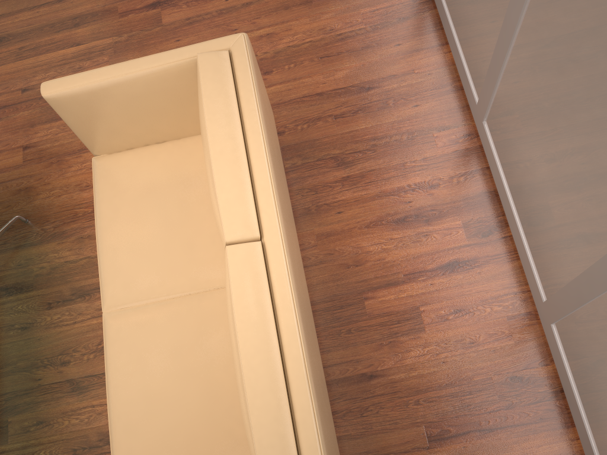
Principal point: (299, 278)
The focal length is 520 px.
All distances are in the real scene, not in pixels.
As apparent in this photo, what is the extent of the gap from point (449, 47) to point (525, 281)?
1345 mm

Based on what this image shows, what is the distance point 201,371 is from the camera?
6.79 feet

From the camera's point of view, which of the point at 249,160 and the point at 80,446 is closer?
the point at 249,160

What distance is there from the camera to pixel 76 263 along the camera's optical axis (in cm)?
275

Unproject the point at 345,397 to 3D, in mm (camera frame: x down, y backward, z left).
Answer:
(540, -2376, -207)

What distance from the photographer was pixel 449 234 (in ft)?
8.29

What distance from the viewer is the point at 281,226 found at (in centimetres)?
180

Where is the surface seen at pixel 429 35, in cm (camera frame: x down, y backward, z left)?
(-133, -286, -71)

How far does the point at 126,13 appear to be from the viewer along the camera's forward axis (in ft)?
10.5

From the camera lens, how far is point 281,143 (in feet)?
9.16

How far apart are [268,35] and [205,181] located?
120 centimetres

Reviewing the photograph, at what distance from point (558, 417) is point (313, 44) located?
2.28m

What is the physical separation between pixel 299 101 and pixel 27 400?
2.08m

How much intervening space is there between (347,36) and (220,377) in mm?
2036

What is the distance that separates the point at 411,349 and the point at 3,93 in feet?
9.19

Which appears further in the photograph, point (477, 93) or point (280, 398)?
point (477, 93)

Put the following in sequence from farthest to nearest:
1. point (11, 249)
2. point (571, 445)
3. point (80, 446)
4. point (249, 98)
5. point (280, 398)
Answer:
point (11, 249) > point (80, 446) > point (571, 445) > point (249, 98) > point (280, 398)

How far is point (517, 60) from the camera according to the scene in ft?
6.60

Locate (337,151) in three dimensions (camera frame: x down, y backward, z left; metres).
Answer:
(-0.66, -2.73, -0.20)

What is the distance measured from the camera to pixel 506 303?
2.40 meters

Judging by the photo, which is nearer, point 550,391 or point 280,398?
point 280,398

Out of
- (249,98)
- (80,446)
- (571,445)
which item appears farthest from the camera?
(80,446)

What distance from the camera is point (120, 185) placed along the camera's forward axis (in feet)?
7.72
